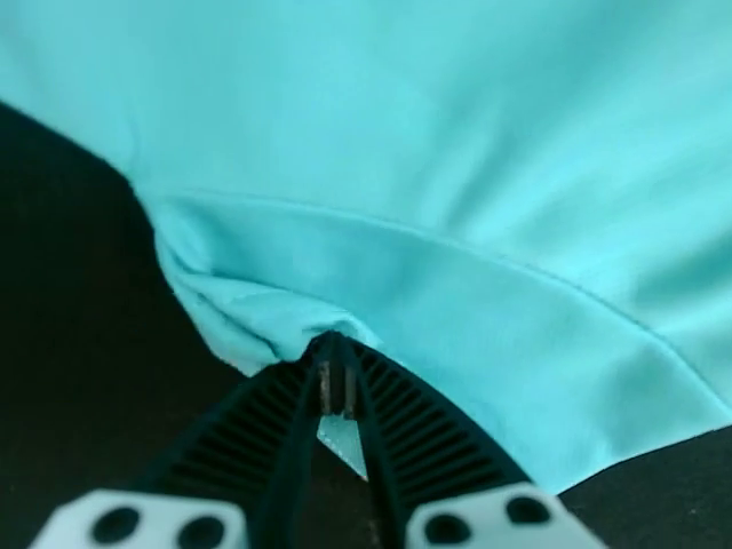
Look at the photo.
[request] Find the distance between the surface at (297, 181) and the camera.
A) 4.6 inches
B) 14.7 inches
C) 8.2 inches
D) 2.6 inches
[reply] A
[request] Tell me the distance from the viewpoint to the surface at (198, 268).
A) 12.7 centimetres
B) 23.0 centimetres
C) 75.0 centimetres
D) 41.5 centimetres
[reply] A
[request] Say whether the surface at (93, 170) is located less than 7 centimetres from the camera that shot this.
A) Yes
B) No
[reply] B
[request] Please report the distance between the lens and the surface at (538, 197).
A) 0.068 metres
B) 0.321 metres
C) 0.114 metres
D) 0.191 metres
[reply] C
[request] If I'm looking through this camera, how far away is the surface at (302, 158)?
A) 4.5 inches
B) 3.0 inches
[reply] A
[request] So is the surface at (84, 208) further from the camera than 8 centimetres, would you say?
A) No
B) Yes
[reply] B
